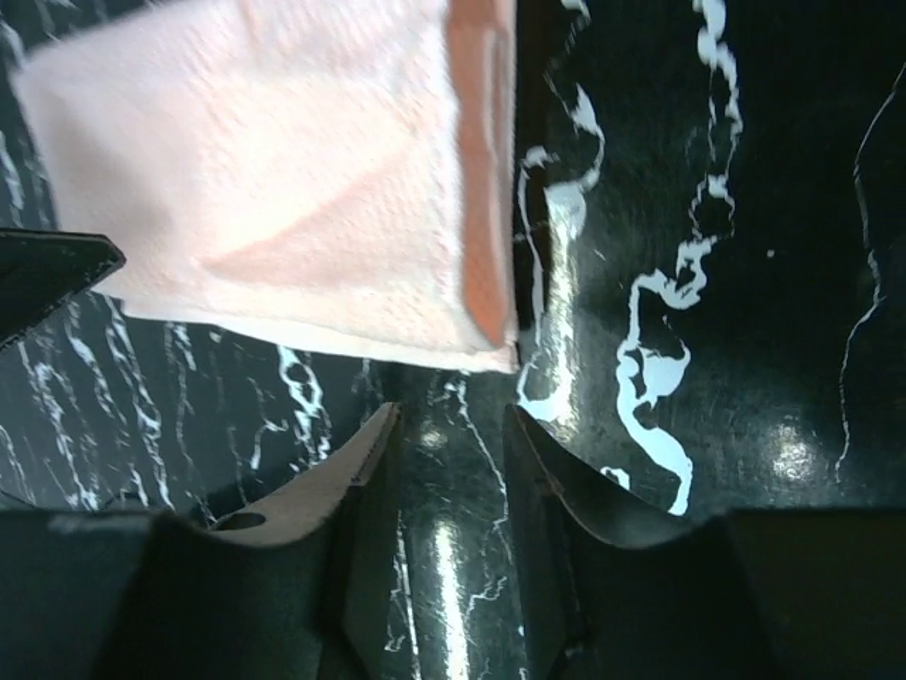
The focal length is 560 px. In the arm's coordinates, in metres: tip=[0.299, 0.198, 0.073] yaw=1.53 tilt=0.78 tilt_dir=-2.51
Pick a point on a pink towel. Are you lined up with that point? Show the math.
Pink towel: pixel (293, 163)
Spot straight below the gripper: (547, 355)
Error right in the picture ≈ -0.092 m
Error up in the picture ≈ 0.068 m
Picture right, in the arm's axes = (cos(yaw), sin(yaw)) = (cos(1.53), sin(1.53)) = (0.041, 0.999)
Picture up, in the arm's axes = (-sin(yaw), cos(yaw)) = (-0.999, 0.041)
Move = error right * picture right + error up * picture up = -0.092 * (0.041, 0.999) + 0.068 * (-0.999, 0.041) = (-0.072, -0.089) m
Goal = tip + move = (0.299, 0.198) + (-0.072, -0.089) = (0.227, 0.109) m
Length of the move = sqrt((-0.072)^2 + (-0.089)^2) = 0.114 m
Lined up (within 0.02 m)? 0.114 >= 0.02, so no
